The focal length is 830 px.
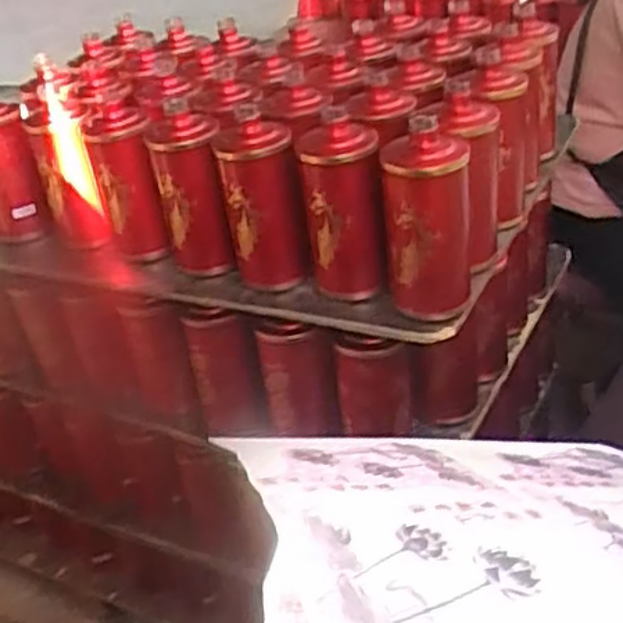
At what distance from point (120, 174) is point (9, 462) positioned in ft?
2.296

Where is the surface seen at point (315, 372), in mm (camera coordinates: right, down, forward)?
(5, 73, 997)

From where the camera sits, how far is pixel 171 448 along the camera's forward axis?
1.239 meters

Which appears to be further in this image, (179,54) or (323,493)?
(179,54)

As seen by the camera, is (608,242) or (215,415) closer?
(215,415)

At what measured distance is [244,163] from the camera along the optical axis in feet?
3.022

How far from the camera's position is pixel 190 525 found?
1.319 m

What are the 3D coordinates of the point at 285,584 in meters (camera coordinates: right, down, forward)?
(-0.009, 0.098, 0.297)

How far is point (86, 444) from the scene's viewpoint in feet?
4.476

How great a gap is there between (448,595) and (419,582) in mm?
11

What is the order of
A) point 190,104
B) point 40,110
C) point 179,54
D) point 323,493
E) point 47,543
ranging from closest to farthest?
point 323,493
point 190,104
point 40,110
point 179,54
point 47,543

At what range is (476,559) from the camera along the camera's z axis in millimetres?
314

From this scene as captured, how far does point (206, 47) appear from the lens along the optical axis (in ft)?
4.105

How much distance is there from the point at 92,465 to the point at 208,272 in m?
0.529

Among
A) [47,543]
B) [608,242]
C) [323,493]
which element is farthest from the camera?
[47,543]

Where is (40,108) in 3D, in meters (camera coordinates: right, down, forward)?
(-0.357, -0.268, 1.102)

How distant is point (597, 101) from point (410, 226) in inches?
30.49

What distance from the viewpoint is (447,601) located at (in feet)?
0.967

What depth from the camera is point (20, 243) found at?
122.5 cm

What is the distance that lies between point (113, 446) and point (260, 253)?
493 mm

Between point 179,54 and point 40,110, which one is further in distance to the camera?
point 179,54

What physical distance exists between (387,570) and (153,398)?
92.8cm

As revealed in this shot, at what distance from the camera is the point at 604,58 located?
1.422 metres
